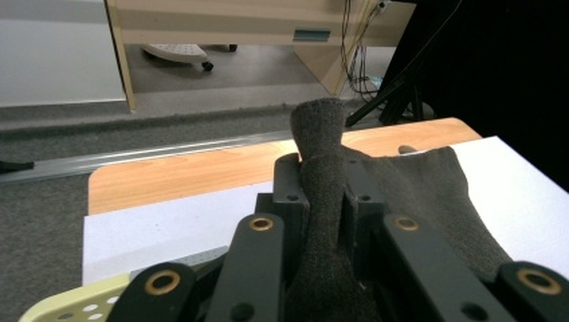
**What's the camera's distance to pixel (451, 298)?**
Around 2.0 in

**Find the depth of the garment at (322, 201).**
Around 3.4 in

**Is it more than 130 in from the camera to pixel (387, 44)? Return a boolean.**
False

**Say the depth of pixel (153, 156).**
Around 47.7 in

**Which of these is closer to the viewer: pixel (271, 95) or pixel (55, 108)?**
Pixel (55, 108)

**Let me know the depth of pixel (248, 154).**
Around 19.1 in

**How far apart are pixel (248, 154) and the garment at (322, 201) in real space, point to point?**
Around 16.0 in

